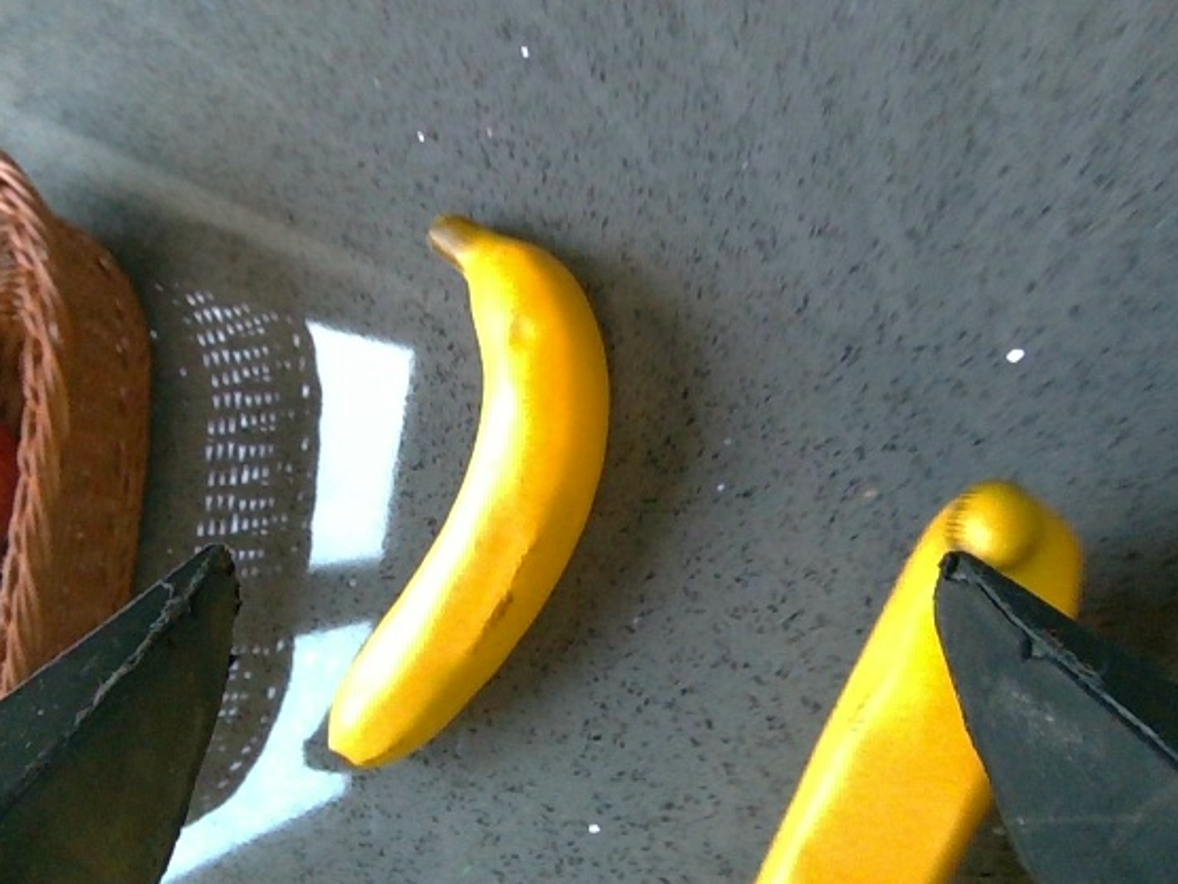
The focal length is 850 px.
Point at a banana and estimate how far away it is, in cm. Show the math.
Pixel: (477, 592)
Edges: (436, 734), (536, 246)
Apparent size = √((536 − 436)² + (734 − 246)²) = 498 px
Real size ≈ 16.1 cm
Depth = focal length × real size / apparent size = 850 × 16.1 / 498 = 27.5 cm
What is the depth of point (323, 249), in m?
0.348
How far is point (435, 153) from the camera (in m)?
0.329
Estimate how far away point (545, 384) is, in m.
0.255
